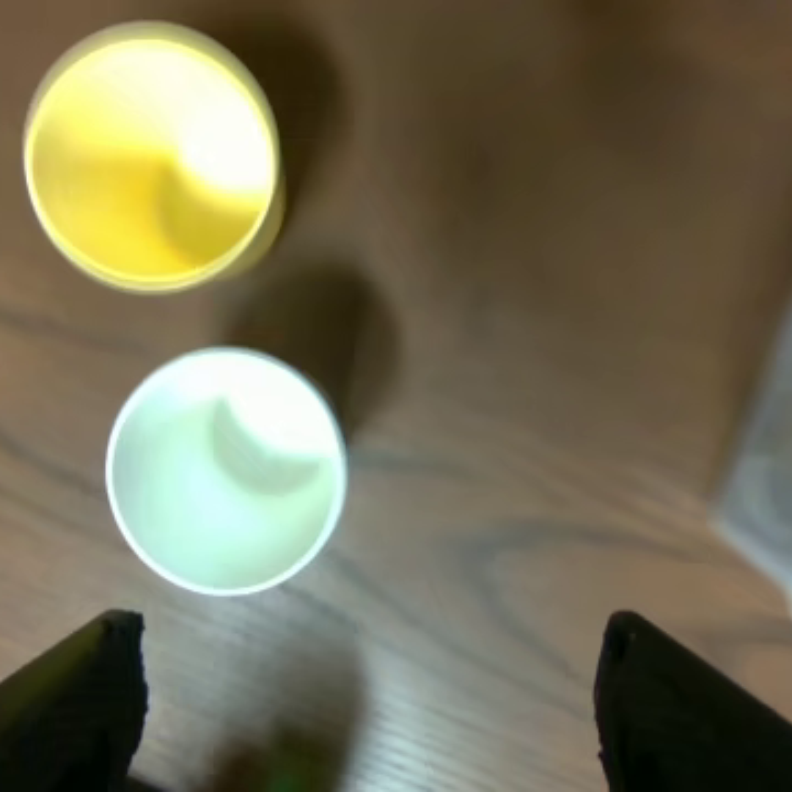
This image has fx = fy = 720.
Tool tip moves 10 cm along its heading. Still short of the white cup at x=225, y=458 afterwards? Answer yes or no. yes
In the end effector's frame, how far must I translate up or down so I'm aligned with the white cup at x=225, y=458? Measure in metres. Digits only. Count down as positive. 0.075
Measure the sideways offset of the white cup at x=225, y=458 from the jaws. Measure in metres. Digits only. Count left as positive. 0.056
